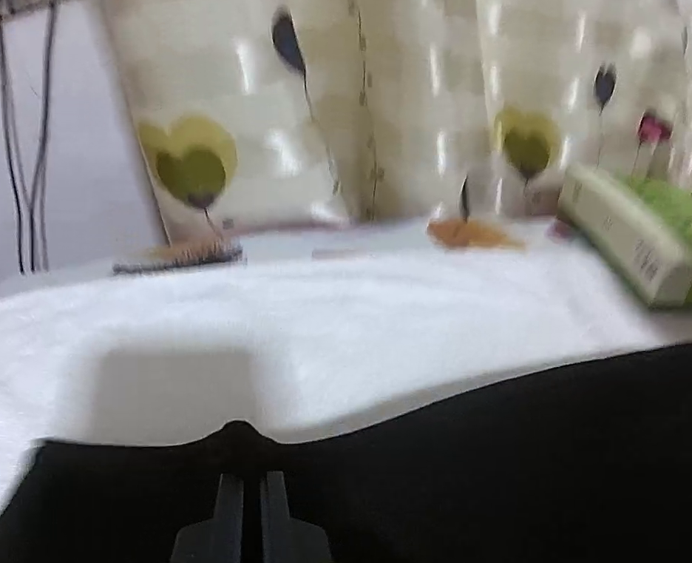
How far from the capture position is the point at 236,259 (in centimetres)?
28.5

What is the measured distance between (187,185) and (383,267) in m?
0.136

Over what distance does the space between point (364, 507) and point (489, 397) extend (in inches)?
2.99

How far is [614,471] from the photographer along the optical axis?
0.149 metres

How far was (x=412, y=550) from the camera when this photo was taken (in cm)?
12.2

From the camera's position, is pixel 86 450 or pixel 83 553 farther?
pixel 86 450

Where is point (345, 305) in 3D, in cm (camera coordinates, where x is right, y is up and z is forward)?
(0.0, -1.3, 24.8)

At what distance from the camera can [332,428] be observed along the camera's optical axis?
184 millimetres

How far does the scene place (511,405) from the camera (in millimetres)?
176

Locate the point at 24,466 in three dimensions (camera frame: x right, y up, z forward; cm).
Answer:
(-13.5, -7.5, 14.5)

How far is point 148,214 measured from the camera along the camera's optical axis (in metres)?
0.399

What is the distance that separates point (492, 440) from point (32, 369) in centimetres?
22.3

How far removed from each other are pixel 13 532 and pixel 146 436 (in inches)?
2.80

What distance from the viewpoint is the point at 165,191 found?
0.290 metres

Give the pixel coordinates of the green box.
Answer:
[682,244]

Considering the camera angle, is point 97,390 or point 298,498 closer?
point 298,498

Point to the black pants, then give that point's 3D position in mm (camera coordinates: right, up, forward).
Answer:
(514,489), at (64, -69, 143)

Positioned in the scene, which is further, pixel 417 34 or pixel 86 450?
pixel 417 34

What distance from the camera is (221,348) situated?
8.48 inches
